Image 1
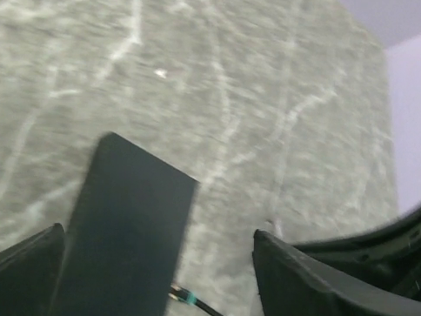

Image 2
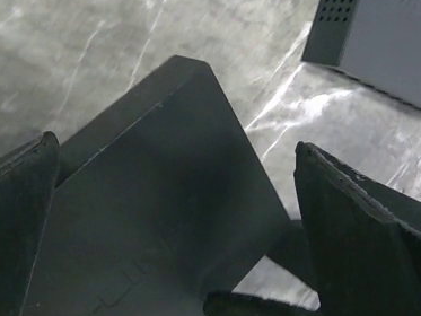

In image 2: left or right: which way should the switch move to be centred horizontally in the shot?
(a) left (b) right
(a) left
